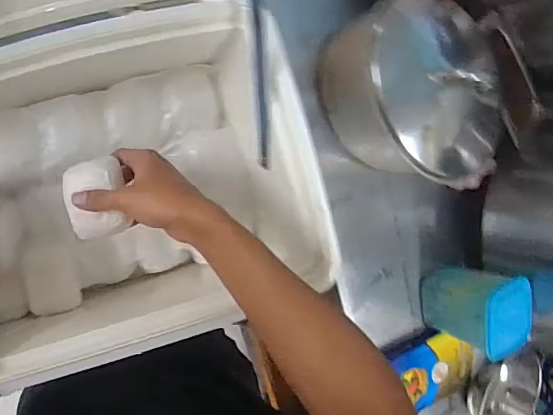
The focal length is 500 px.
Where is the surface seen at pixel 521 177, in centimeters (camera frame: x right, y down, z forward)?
(37.0, -5.7, 68.4)

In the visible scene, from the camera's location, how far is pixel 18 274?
51.7 cm

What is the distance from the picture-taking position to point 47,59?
0.431m

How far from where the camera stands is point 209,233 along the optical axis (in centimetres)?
42.4

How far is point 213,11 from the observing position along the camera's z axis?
486mm

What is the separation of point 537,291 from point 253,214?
0.423 m

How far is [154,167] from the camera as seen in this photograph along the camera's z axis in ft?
1.478

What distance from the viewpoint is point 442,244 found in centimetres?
75.5

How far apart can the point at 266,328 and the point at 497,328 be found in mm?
354

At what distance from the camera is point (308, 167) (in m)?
0.512

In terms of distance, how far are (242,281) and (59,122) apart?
0.945 ft

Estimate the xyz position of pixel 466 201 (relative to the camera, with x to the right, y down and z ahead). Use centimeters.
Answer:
(30.8, -1.9, 76.5)

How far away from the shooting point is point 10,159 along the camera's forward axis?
50.6 centimetres

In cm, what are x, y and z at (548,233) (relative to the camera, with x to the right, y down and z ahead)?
(41.1, 1.9, 66.3)

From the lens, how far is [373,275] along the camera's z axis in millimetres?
685
